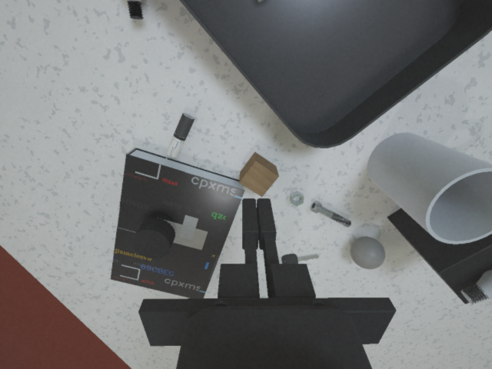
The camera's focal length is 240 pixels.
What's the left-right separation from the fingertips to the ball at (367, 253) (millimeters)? 150 mm to the right
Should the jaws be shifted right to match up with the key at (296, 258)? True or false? true
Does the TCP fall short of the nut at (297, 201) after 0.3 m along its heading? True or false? false
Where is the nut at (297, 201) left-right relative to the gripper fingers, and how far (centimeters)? 6.2 cm to the right
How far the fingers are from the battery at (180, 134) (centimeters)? 14.5 cm
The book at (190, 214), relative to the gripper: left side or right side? left
